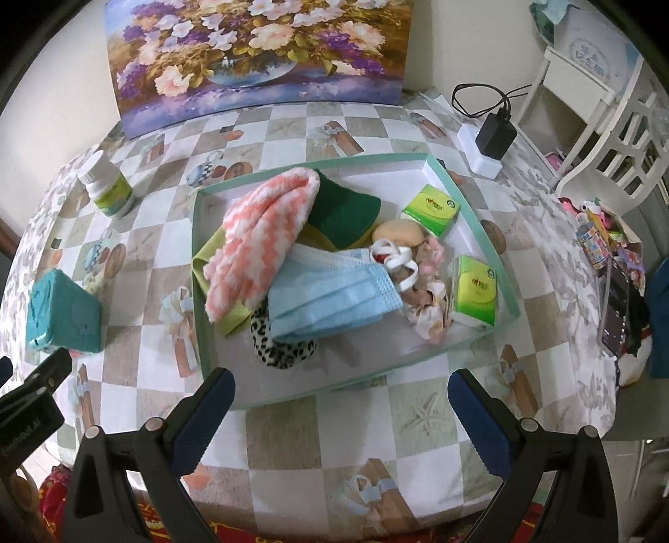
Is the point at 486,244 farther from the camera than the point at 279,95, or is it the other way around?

point at 279,95

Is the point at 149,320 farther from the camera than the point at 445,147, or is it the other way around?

point at 445,147

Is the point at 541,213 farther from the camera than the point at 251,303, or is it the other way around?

point at 541,213

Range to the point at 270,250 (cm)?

16.9

